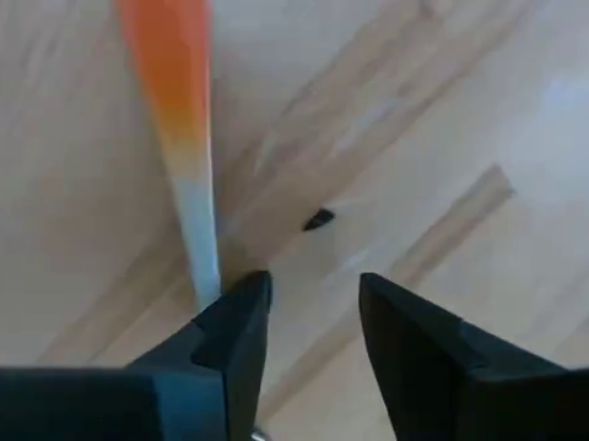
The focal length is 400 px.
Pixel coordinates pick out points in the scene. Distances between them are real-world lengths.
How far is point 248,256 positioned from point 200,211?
18 mm

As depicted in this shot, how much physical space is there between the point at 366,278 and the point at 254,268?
31 mm

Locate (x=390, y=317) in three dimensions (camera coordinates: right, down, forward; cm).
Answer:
(2.0, 2.0, 8.4)

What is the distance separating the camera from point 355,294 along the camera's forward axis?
0.122 m

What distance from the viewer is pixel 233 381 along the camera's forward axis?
0.062m

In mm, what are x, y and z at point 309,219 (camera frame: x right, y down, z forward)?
(4, 0, 111)

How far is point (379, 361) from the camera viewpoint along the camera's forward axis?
0.090m

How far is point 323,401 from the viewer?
0.422 ft

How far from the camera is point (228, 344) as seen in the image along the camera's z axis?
6.4cm

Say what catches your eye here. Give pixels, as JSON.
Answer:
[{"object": "orange-handled utensil", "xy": [176, 99]}]

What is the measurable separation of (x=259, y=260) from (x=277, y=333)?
0.080 ft

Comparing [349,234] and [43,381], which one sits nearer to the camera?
[43,381]

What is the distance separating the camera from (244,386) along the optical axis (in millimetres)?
72

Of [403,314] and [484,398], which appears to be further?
[403,314]

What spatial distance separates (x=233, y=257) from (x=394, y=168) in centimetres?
5.2

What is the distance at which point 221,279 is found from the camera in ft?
0.358

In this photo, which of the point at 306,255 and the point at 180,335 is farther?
the point at 306,255

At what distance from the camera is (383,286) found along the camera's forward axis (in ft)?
0.308
